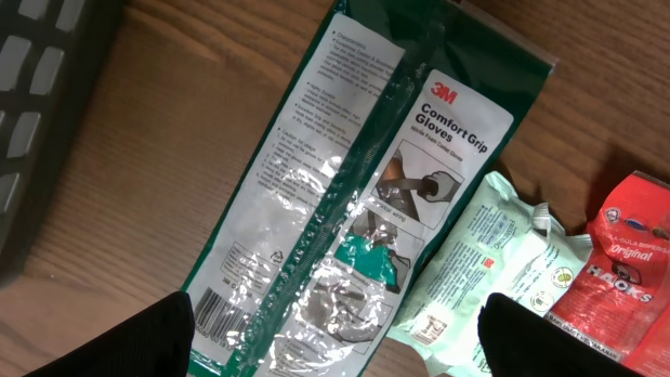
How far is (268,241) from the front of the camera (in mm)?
229

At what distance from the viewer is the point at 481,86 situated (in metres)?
0.215

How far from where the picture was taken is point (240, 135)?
0.235 meters

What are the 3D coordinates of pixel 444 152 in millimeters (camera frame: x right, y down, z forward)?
(67, -22, 215)

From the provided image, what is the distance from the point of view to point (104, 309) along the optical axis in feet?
0.834

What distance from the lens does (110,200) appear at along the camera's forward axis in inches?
9.61

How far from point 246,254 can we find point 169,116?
10.6 cm

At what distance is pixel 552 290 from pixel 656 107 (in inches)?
5.33

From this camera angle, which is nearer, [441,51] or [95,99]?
[441,51]

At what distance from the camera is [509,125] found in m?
0.218

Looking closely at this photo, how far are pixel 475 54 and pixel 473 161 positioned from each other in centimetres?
6.6

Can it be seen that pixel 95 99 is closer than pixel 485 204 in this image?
No

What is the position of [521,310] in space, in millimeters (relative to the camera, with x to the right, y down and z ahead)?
(43, 28, 81)

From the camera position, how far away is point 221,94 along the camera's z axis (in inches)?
9.13

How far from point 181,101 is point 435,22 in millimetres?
171

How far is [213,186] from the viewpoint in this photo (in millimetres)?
240

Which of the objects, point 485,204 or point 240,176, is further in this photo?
point 240,176

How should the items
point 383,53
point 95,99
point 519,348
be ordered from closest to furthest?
point 519,348 < point 383,53 < point 95,99

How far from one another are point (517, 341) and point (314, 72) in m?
0.185

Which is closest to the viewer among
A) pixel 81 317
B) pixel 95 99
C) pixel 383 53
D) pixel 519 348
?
pixel 519 348

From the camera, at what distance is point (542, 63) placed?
0.718ft

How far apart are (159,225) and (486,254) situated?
21.8cm

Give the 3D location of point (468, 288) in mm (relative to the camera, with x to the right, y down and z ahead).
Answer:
(82, 62, 217)
